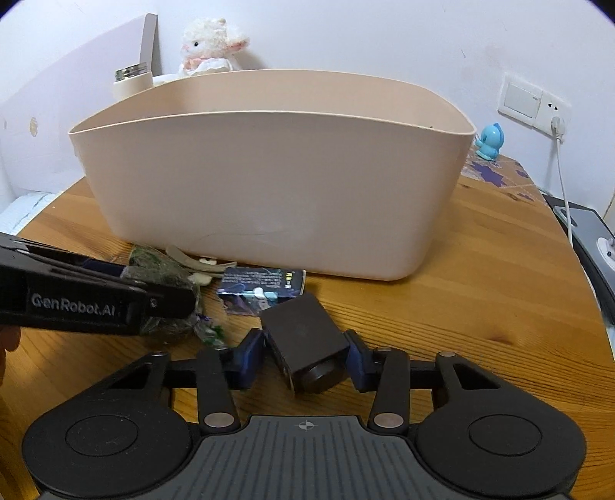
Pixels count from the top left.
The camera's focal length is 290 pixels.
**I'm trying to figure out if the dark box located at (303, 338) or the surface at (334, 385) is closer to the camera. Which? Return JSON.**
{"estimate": "dark box located at (303, 338)"}

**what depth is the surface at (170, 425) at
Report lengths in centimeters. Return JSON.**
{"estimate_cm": 5.1}

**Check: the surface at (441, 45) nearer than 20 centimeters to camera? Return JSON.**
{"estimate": false}

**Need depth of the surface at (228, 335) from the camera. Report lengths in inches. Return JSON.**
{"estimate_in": 6.8}

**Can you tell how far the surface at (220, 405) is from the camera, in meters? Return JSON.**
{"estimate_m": 0.063}

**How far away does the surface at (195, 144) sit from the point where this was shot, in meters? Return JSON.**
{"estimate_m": 0.134}

